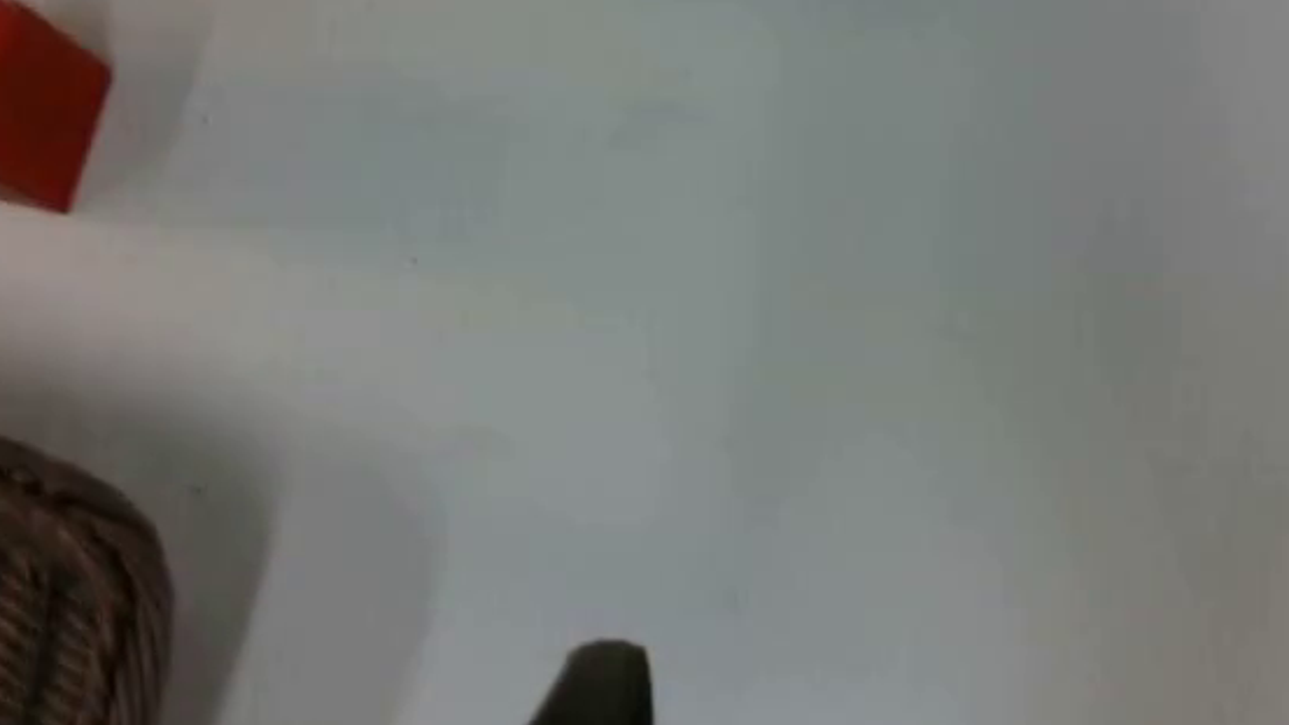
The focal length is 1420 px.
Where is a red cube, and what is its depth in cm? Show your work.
Location: (33, 99)
Edge pixels: (40, 17), (40, 206)
Apparent size = 206 − 17 = 189 px
Actual size ≈ 5.7 cm
Distance from the camera = focal length × actual size / apparent size = 1420 × 5.7 / 189 = 42.8 cm
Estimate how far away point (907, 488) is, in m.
0.39
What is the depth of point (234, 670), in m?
0.41
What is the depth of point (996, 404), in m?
0.39
